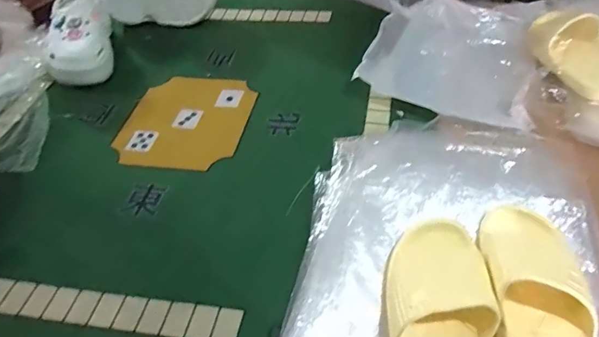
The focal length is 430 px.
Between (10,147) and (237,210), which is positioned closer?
(237,210)

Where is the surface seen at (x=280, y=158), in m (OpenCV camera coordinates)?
(-0.028, -0.017, 0.691)

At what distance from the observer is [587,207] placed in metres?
0.50

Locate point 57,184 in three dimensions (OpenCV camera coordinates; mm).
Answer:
(-369, 22, 705)

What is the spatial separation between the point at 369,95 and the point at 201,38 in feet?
1.28

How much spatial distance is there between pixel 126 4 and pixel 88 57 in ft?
0.52

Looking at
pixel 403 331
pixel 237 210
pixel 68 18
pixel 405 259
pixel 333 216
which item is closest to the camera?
pixel 403 331

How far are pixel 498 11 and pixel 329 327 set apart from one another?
0.71m

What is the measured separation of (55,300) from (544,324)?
0.57 meters

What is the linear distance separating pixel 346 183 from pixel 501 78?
37.9 cm

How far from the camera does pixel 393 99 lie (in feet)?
2.33

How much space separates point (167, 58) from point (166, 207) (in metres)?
0.37

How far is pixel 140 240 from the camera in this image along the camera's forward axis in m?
0.64

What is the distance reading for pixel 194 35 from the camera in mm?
898

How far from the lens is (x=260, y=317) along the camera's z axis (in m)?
0.53

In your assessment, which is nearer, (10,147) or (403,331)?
(403,331)

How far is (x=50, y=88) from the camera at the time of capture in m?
0.82

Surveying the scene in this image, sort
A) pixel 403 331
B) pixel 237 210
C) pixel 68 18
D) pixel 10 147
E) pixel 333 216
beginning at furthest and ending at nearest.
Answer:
pixel 68 18
pixel 10 147
pixel 237 210
pixel 333 216
pixel 403 331

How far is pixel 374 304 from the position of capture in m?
0.47

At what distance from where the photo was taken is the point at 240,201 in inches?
26.32

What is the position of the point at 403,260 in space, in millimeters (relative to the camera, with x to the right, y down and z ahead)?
(118, 103, 478)

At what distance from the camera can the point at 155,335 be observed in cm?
52.9

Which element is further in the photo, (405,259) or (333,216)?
(333,216)
